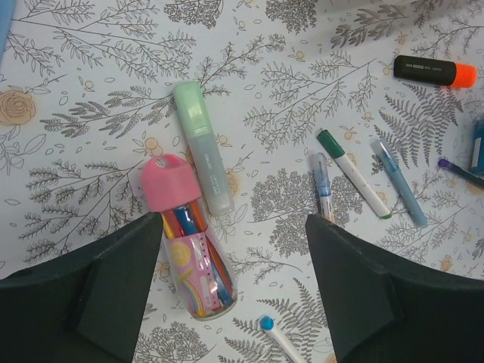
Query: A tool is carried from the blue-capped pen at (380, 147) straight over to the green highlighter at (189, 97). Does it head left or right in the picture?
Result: left
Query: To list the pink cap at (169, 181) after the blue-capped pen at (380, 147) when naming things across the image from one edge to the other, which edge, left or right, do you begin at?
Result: right
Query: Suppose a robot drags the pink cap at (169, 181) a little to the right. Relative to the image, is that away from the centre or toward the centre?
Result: toward the centre
